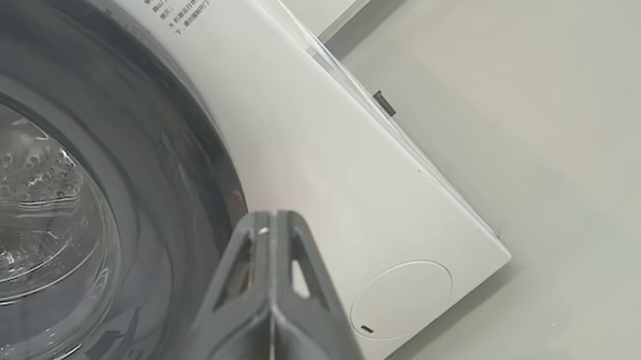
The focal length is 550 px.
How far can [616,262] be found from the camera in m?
0.521

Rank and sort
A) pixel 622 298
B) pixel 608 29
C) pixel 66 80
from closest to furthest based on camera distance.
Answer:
pixel 66 80 → pixel 622 298 → pixel 608 29

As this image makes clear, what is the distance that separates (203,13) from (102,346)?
0.993 ft

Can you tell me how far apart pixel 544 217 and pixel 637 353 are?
0.177 meters

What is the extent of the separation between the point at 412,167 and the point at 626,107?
297mm

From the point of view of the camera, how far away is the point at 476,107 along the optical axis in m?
0.778

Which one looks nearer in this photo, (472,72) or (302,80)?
(302,80)

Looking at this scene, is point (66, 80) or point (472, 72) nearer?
point (66, 80)

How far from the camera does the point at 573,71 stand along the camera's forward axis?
69.2 cm

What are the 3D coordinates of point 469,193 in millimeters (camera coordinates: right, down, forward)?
(185, 17, 694)

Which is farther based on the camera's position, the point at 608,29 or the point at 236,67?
the point at 608,29

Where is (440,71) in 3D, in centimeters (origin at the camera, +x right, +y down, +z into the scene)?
(18.6, -16.9, 87.8)

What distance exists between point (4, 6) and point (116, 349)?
29.7 cm

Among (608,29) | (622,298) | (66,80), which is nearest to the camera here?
(66,80)

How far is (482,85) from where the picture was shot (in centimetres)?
79.3

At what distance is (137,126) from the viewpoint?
1.220 ft

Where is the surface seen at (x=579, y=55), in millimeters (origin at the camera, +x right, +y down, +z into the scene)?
(320, -155, 701)

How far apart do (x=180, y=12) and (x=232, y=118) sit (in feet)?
0.270

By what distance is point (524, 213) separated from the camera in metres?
0.621

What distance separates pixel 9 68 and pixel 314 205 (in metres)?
0.246

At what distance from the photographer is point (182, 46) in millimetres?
371

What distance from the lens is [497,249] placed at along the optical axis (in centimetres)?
55.4

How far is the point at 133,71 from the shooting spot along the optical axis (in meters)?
0.355
